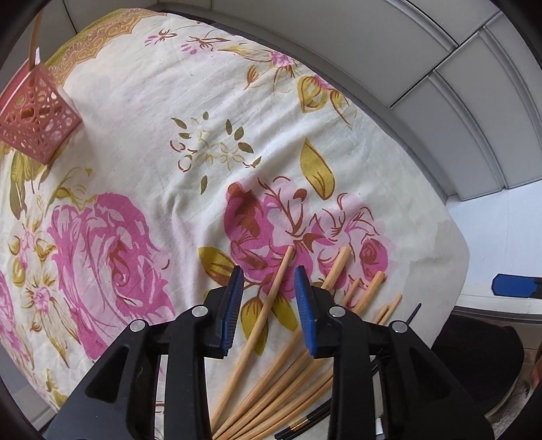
From where this photo was taken, how far away is the floral cloth seen at (142, 142)? Measure in cm. -> 14.3cm
I'm trying to figure out if pixel (354, 389) or pixel (277, 356) is closer to the camera. Which? -> pixel (354, 389)
depth from camera for pixel (338, 337)
Measure in cm. -> 6.9cm
What is the depth value of pixel (329, 378)? Measure in cm. -> 13.7cm
Estimate depth: pixel (322, 335). Measure in cm. -> 7.1cm
Tell me the depth offset from pixel (344, 339) to pixel (305, 92). Measure in cm. -> 10.8cm
